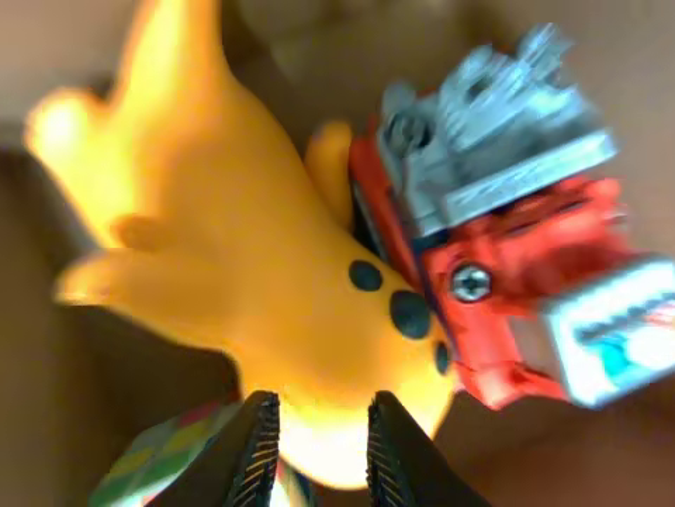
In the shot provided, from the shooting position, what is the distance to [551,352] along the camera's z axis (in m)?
0.107

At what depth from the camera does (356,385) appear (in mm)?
115

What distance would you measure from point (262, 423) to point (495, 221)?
7.8 centimetres

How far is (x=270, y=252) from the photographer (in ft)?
0.388

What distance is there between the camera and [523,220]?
118 millimetres

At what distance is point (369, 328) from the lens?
11.8 cm

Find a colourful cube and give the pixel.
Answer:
(165, 451)

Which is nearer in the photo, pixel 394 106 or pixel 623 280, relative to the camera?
pixel 623 280

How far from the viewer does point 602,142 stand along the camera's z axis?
0.121 metres

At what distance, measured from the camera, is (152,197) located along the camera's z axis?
0.379 feet

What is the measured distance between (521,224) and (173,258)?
8.7 centimetres

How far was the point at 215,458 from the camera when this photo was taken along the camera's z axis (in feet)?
0.213

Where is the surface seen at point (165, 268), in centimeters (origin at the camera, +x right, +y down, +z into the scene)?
(-4.2, 0.4, 10.9)

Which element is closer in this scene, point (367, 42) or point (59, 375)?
point (59, 375)

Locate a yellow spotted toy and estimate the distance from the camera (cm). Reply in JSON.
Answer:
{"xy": [229, 268], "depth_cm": 11.6}

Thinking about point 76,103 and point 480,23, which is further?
point 480,23

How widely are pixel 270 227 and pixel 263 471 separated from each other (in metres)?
0.059

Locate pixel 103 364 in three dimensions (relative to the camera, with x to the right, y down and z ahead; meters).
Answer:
(-0.093, 0.044, 0.176)

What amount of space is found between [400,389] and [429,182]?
0.054m
